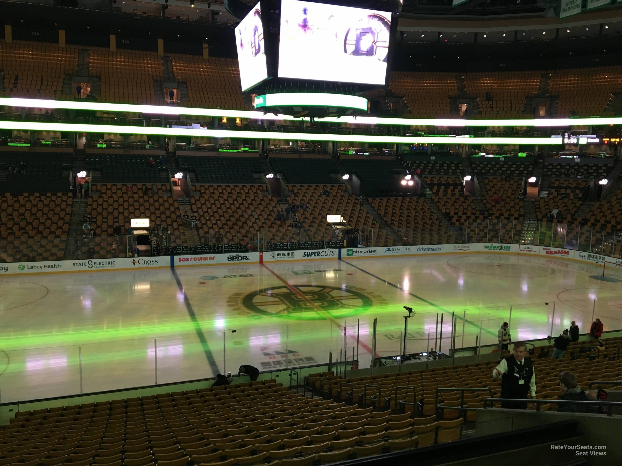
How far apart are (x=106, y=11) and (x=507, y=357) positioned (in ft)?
118

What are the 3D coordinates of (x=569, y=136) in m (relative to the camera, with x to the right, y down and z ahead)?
(20.22, -7.55, 36.53)

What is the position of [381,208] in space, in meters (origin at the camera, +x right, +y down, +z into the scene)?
(5.05, -1.73, 33.38)

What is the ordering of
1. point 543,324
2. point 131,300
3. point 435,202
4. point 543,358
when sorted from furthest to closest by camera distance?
point 435,202 > point 131,300 > point 543,324 > point 543,358

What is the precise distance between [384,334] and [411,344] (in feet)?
2.51

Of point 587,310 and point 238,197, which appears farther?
point 238,197

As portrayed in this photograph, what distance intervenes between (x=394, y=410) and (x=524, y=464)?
13.3 ft

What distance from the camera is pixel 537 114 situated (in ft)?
131

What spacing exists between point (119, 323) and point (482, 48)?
37948 mm

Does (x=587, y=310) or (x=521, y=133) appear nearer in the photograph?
(x=587, y=310)

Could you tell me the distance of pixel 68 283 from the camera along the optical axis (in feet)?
68.3

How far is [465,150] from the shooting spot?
42094 millimetres

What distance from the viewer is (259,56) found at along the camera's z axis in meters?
13.3

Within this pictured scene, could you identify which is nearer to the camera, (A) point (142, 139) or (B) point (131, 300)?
(B) point (131, 300)

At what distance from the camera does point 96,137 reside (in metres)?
33.8

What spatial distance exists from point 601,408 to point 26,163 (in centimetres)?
3246

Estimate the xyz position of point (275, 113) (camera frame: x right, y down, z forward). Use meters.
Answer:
(-1.15, -3.89, 15.18)

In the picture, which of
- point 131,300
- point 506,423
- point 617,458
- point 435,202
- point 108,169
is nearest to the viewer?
point 617,458

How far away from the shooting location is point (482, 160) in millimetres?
41031

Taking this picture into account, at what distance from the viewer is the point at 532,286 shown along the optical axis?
846 inches

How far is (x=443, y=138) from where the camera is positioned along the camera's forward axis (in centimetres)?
3719

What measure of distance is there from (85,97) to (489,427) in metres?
29.9

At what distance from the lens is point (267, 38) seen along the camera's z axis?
41.2ft
